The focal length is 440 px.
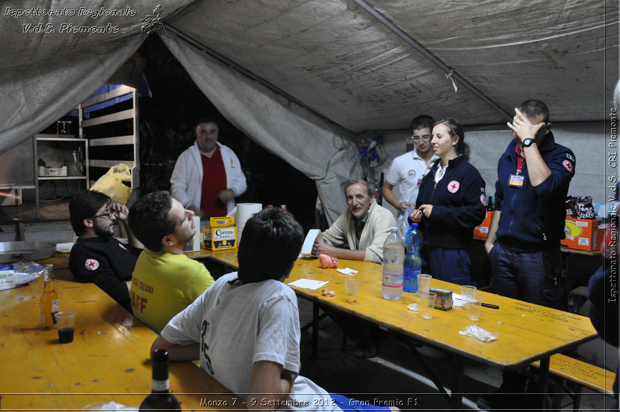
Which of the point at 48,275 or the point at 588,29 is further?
the point at 588,29

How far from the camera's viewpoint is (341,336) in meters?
4.08

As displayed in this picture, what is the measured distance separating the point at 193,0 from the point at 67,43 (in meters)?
0.98

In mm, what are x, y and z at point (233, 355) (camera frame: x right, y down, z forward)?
(-238, 468, 1388)

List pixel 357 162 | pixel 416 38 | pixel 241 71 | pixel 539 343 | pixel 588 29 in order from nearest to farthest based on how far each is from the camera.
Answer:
pixel 539 343, pixel 588 29, pixel 416 38, pixel 241 71, pixel 357 162

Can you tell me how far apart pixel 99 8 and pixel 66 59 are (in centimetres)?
78

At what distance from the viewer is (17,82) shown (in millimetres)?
3182

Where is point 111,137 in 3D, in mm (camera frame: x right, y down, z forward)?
(-3309, -1139, 7402)

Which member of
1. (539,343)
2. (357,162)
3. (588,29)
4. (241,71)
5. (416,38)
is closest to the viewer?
(539,343)

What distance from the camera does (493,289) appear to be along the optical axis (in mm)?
3008

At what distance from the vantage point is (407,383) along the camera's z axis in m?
3.16

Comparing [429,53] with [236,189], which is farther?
[236,189]

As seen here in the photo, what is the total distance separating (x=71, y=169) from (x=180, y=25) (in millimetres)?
5953

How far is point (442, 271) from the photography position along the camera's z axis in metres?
3.14

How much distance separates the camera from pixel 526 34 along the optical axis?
113 inches

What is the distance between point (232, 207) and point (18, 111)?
1987mm

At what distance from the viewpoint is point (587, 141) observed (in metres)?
3.92

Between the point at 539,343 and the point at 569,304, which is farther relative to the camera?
the point at 569,304

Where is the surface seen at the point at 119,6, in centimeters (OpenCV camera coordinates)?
(-126, -132, 292)

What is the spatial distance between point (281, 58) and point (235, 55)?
477mm

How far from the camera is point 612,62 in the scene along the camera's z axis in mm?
2916

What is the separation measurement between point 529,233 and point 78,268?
2.77 meters

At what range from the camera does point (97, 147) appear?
8.23 meters
